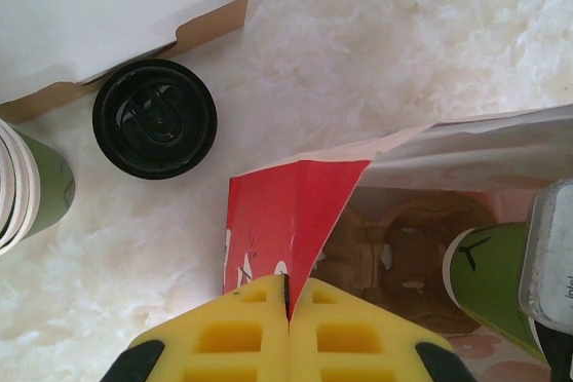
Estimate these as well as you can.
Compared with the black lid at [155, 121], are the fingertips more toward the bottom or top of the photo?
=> The fingertips are closer to the bottom edge than the black lid at [155, 121].
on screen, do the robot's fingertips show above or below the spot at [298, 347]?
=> In the photo, the robot's fingertips are above the spot at [298, 347].
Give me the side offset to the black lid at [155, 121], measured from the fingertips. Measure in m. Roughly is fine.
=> Just about 0.10 meters to the left.
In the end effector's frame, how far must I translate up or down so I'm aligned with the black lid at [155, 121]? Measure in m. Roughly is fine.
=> Move the gripper 0.05 meters down.
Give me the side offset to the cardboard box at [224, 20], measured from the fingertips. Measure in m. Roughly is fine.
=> Just about 0.05 meters to the left.
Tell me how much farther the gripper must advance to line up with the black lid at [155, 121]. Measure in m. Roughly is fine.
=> Estimated 0.22 meters.
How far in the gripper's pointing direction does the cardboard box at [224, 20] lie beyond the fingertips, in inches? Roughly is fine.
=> The cardboard box at [224, 20] is 10 inches ahead.
